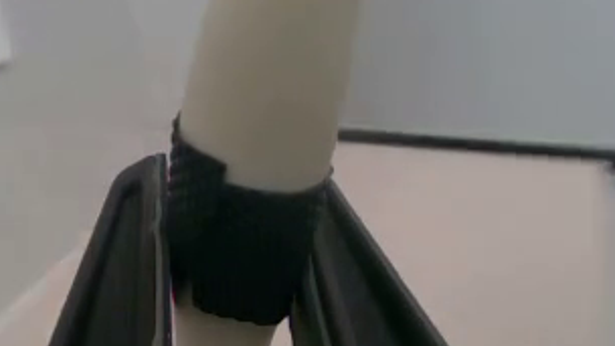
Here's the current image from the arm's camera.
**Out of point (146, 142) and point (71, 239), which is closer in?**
Point (71, 239)

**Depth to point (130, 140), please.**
0.900 meters

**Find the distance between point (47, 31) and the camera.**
0.720 meters

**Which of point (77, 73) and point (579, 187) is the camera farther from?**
Point (579, 187)

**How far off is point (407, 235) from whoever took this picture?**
0.890 meters

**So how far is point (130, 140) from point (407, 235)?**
0.393 meters

